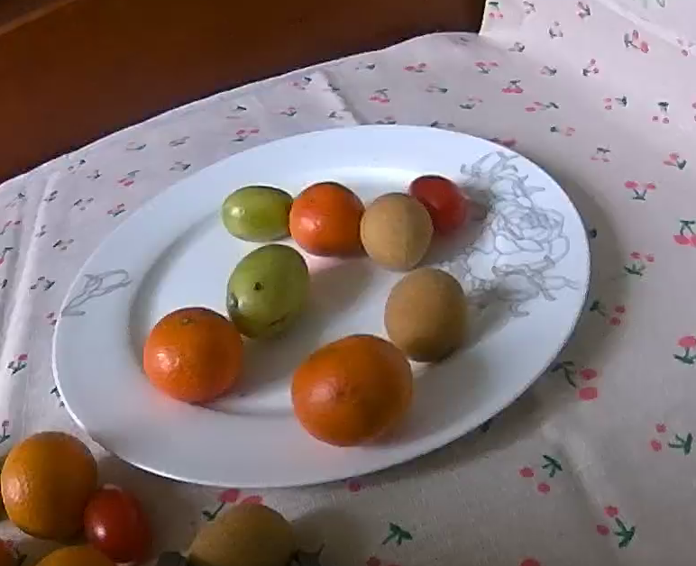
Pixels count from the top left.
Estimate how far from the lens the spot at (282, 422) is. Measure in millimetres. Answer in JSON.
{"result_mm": 195}
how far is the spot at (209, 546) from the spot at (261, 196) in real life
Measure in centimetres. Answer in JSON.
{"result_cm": 17.0}
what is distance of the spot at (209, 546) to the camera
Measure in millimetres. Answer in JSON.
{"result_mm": 130}
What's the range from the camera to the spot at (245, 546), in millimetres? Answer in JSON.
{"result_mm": 129}
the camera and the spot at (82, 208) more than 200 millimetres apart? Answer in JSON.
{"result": true}
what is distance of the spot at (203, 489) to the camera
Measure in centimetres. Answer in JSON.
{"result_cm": 18.9}
